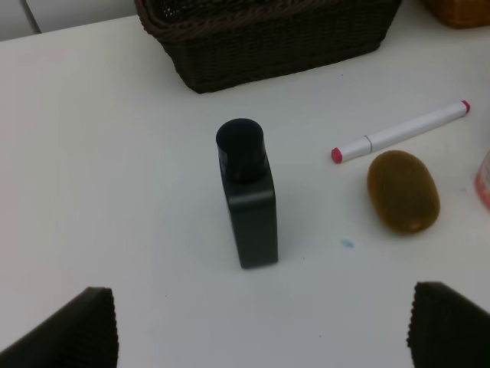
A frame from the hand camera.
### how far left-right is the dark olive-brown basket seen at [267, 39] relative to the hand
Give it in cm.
Right 1.8 centimetres

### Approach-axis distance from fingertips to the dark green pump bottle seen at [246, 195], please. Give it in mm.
190 millimetres

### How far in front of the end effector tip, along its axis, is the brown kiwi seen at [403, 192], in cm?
25.8 centimetres

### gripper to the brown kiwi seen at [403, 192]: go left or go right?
Right

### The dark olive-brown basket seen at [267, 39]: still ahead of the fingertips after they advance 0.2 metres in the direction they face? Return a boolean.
True

